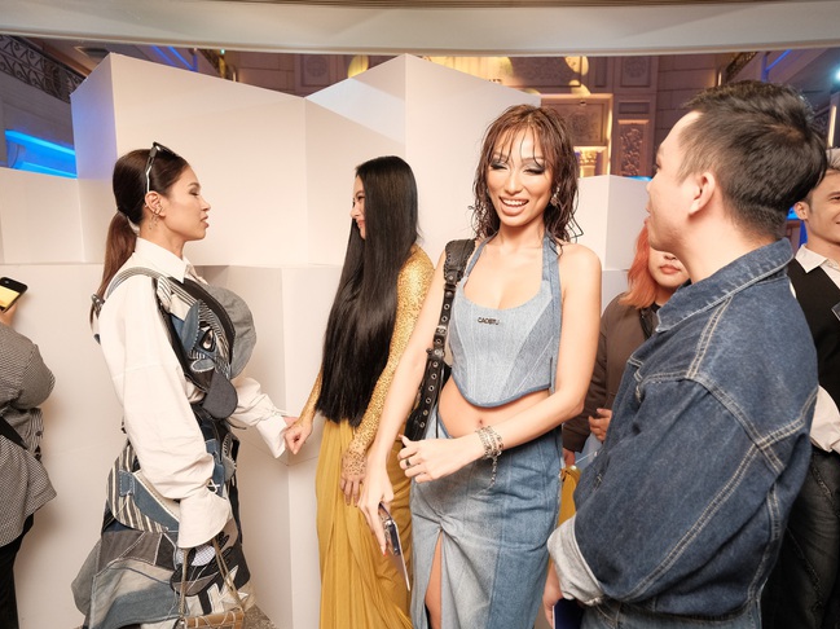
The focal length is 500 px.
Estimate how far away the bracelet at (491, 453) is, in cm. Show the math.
Opposite edges: (479, 428), (495, 480)
Actual span ≈ 10.4 cm
Apparent span = sqrt((495 - 479)^2 + (480 - 428)^2) = 54 px
Depth = focal length * actual span / apparent span = 500 * 10.4 / 54 = 96.3 cm
